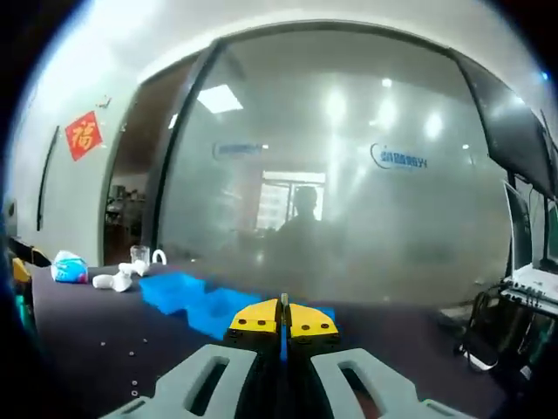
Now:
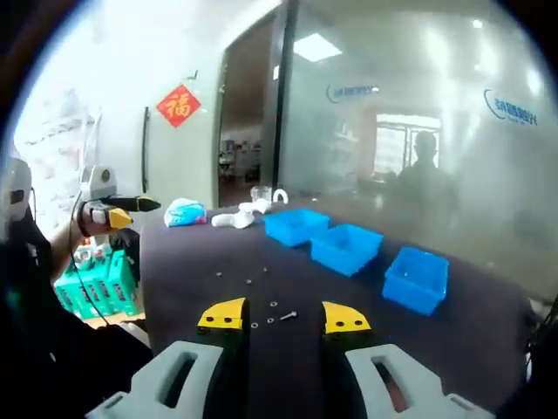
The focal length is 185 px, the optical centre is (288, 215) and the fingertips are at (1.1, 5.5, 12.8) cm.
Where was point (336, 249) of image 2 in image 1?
[211, 314]
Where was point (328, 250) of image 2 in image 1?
[204, 316]
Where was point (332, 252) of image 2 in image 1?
[208, 318]
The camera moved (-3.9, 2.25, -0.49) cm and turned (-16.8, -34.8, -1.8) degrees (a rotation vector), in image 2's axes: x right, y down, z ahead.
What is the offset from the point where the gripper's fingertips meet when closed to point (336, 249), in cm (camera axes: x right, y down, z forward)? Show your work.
In image 1: (211, 314)
Lens distortion: too large to triangulate
Depth by eye ≈ 35.7 cm
Right of the camera ≈ 9.5 cm
Down from the camera ≈ 6.7 cm
Offset = (right, down, depth) - fingertips = (9.5, 6.7, 35.7) - (1.1, 5.5, 12.8) = (8.4, 1.2, 22.9) cm
Between the fingers? no
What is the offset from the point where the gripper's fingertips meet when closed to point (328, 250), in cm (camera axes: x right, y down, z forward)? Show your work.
In image 1: (204, 316)
Lens distortion: too large to triangulate
Depth by eye ≈ 37.4 cm
Right of the camera ≈ 8.2 cm
Down from the camera ≈ 7.2 cm
Offset = (right, down, depth) - fingertips = (8.2, 7.2, 37.4) - (1.1, 5.5, 12.8) = (7.1, 1.7, 24.6) cm
Between the fingers? no
